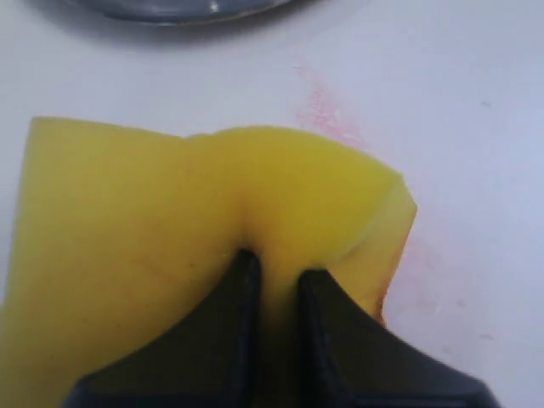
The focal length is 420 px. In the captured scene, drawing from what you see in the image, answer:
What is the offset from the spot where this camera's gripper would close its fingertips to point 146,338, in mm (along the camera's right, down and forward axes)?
(-37, 10, 1)

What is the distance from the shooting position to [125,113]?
19.5cm

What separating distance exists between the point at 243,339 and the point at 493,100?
0.15 m

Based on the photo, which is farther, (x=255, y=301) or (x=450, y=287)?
(x=450, y=287)

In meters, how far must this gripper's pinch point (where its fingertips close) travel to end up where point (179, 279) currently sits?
0.03

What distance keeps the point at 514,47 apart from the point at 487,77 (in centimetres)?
1.8

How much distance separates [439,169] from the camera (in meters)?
0.17

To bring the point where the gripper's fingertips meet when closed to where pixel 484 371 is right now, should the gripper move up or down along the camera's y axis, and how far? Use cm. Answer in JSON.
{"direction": "down", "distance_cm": 3.2}

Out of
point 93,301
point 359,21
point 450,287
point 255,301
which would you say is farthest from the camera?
point 359,21

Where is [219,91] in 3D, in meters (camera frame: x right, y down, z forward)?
(-0.023, -0.043, 0.190)

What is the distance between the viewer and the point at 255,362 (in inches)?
4.16

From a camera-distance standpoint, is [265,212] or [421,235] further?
[421,235]

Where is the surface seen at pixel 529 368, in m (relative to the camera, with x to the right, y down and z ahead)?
(0.091, 0.064, 0.148)

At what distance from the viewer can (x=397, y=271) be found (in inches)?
6.37

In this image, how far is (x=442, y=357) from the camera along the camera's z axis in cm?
15.3

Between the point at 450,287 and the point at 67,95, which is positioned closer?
the point at 450,287

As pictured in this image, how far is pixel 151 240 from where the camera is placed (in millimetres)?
121

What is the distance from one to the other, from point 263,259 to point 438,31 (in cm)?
13.4

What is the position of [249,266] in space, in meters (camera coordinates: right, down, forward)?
(-0.005, 0.020, 0.104)

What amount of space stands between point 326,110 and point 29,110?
0.14m

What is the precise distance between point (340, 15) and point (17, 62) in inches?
6.31

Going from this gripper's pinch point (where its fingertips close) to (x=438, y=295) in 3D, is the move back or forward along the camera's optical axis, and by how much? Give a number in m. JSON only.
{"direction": "forward", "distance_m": 0.037}

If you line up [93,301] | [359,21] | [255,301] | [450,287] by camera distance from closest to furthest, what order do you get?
1. [255,301]
2. [93,301]
3. [450,287]
4. [359,21]

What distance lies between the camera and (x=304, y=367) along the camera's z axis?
0.10 meters

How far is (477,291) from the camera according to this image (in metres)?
0.16

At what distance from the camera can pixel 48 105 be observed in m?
0.20

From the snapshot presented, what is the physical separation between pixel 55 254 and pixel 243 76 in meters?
0.11
